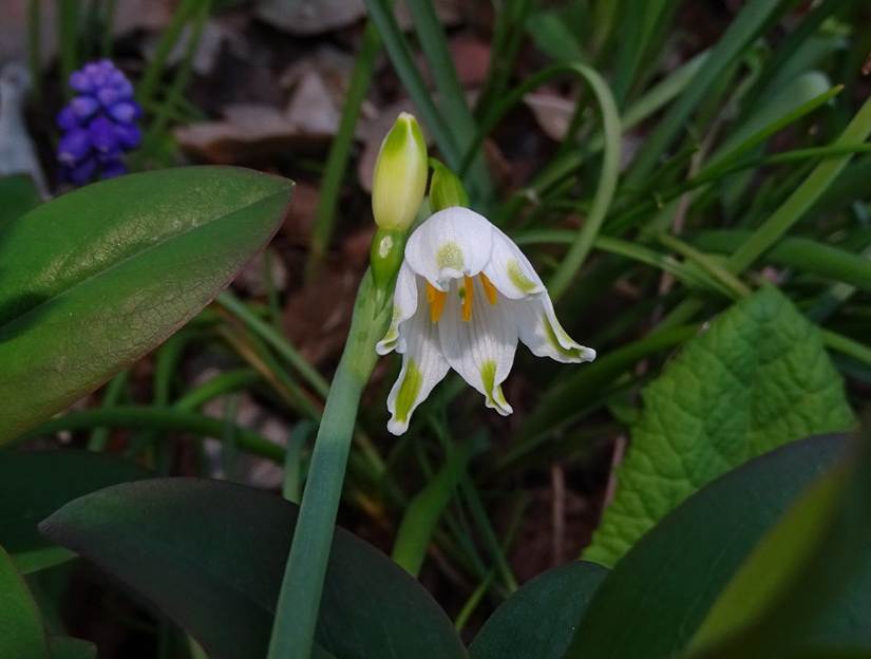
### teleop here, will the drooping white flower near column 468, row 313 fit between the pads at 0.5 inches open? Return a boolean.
false

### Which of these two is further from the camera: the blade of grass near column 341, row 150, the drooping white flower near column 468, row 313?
the blade of grass

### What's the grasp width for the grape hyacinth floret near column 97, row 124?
0.7 inches

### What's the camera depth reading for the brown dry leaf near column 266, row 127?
14.1 inches

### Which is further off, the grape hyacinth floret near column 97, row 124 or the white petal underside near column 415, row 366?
the grape hyacinth floret

